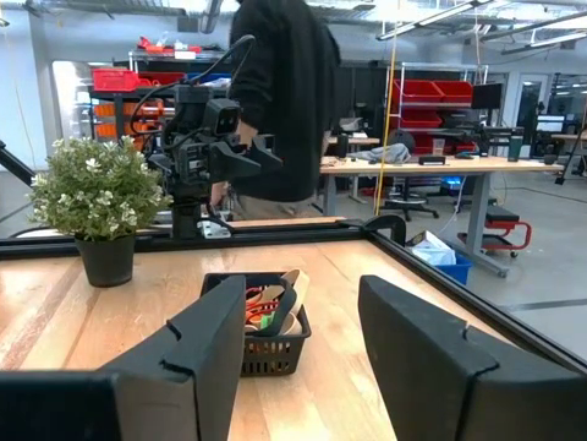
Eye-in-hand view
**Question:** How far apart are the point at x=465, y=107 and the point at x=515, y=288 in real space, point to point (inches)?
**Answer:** 109.8 in

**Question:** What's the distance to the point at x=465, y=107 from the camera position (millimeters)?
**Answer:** 4778 mm

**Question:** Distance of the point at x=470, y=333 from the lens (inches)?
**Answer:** 2.9 in

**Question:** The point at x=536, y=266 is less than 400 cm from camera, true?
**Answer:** yes

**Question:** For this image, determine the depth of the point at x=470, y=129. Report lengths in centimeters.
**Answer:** 343.3 cm

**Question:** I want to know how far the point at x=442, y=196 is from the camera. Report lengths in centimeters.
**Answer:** 494.0 cm

